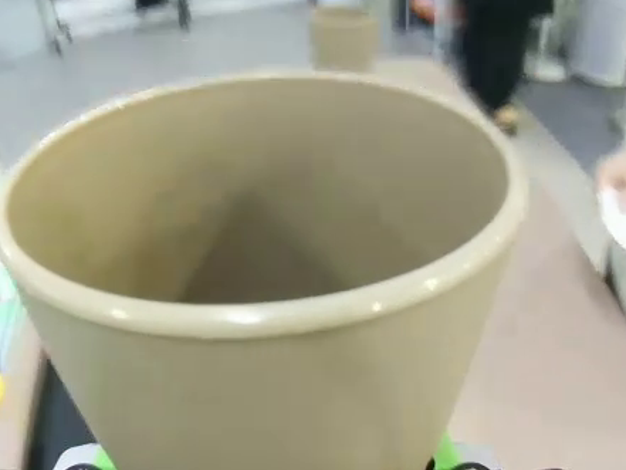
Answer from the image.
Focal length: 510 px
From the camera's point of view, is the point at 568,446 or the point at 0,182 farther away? The point at 0,182.
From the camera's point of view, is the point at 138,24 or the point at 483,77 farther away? The point at 138,24.
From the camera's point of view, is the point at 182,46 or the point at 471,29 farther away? The point at 182,46.
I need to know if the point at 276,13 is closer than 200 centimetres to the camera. No.
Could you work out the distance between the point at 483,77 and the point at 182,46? 210 centimetres.
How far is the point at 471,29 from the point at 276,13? 206 centimetres.
